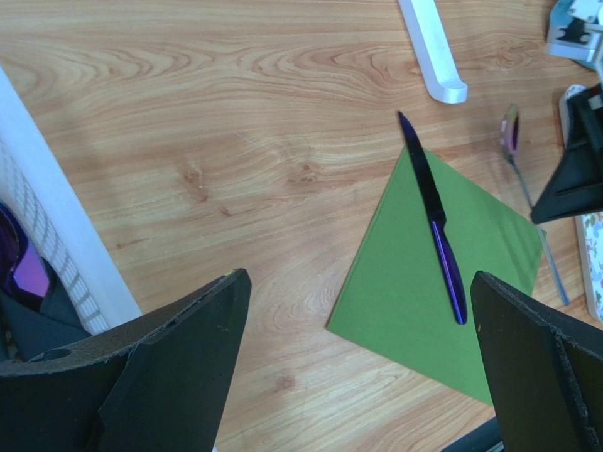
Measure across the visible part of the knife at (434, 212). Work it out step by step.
True span ≈ 20.5 cm
Edges: (409, 122), (466, 322)
Apparent span = sqrt((466 - 409)^2 + (322 - 122)^2) = 208 px
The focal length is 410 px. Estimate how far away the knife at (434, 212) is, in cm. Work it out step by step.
Depth = focal length * true span / apparent span = 410 * 20.5 / 208 = 40.4 cm
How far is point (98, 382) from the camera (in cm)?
6.5
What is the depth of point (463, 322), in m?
0.398
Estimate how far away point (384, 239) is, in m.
0.376
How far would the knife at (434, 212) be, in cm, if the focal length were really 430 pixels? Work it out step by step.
Depth = focal length * true span / apparent span = 430 * 20.5 / 208 = 42.4 cm
